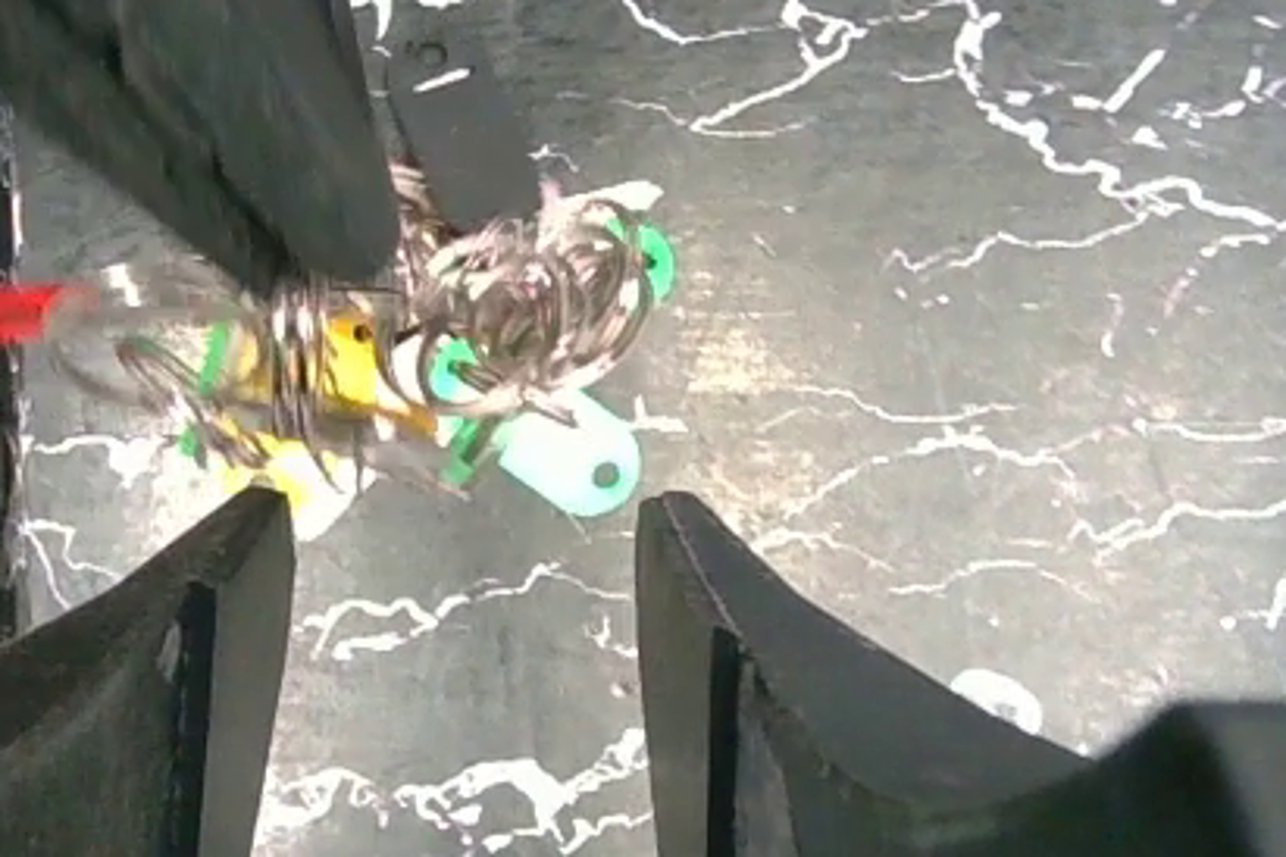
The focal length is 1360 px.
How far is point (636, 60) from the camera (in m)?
0.285
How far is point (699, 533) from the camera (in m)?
0.125
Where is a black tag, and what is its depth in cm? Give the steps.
Pixel: (445, 101)
Opposite edges: (415, 38), (505, 217)
Apparent size = √((505 − 415)² + (217 − 38)²) = 200 px
Actual size ≈ 4.2 cm
Depth = focal length × actual size / apparent size = 1360 × 4.2 / 200 = 28.6 cm
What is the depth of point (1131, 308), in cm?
28.9
